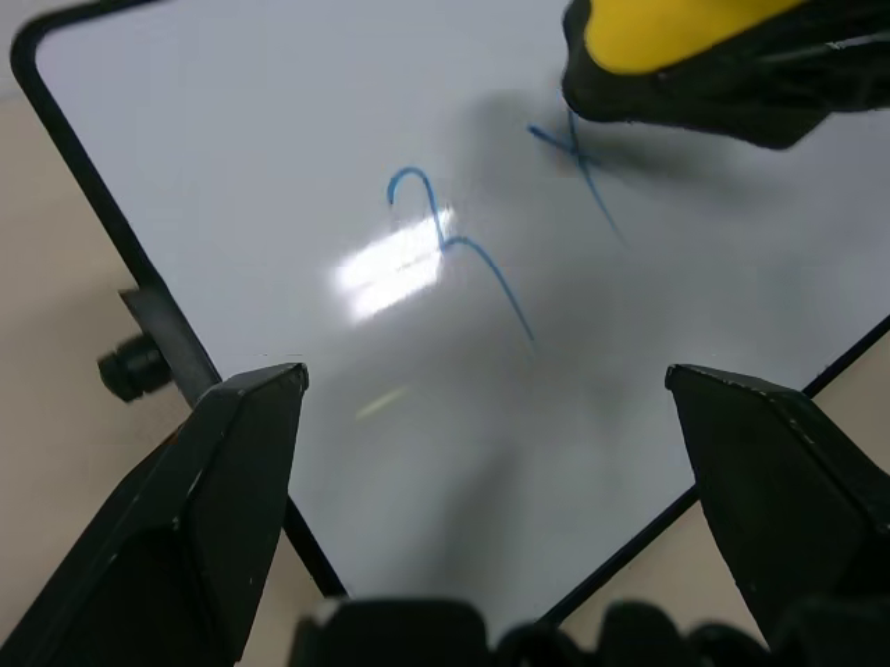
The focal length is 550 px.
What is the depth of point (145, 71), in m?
0.139
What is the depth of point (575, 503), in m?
0.155
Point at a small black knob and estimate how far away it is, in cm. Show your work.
Pixel: (134, 371)
Edge pixels: (106, 385), (160, 354)
Apparent span = sqrt((160 - 106)^2 + (385 - 354)^2) = 62 px
True span ≈ 1.4 cm
Distance from the camera = focal length * true span / apparent span = 550 * 1.4 / 62 = 12.4 cm
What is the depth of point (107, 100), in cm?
13.5
